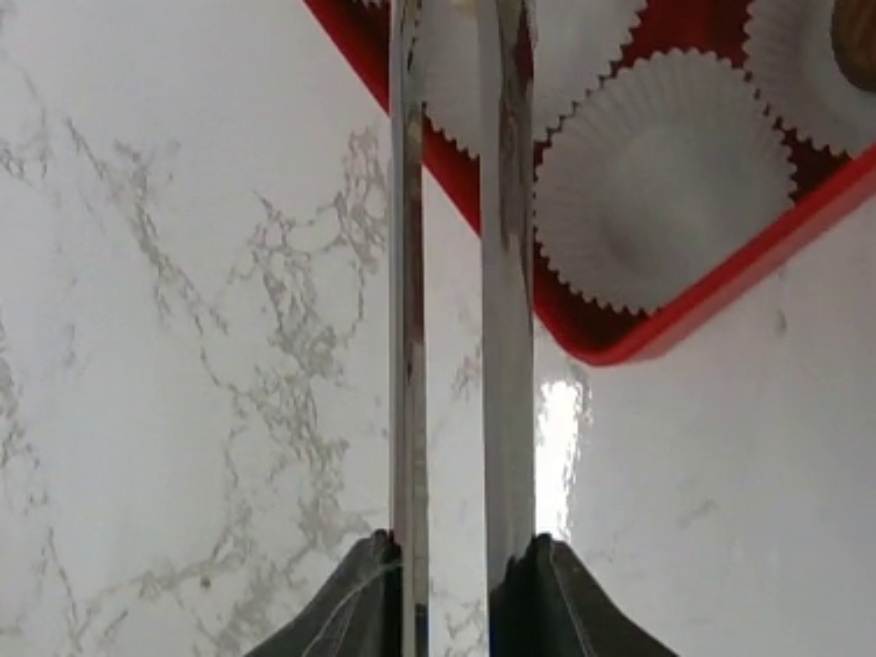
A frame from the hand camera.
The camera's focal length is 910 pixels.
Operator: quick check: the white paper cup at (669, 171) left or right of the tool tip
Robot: The answer is right.
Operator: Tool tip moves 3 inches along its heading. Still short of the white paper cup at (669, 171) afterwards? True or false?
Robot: true
